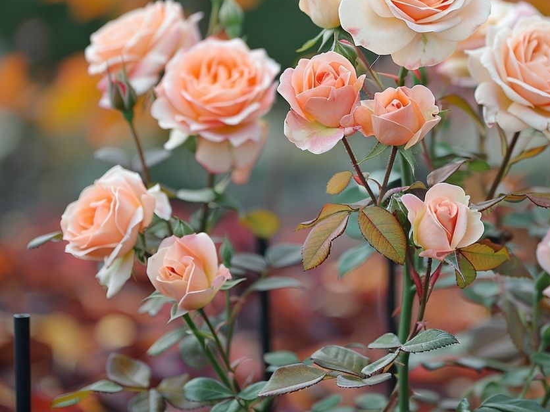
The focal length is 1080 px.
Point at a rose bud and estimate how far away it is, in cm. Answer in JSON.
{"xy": [396, 115], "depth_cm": 57.4}
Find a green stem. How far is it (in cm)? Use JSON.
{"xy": [208, 351], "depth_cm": 66.8}
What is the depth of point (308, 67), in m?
0.583
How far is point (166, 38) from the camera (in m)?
0.721
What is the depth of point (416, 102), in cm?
59.1
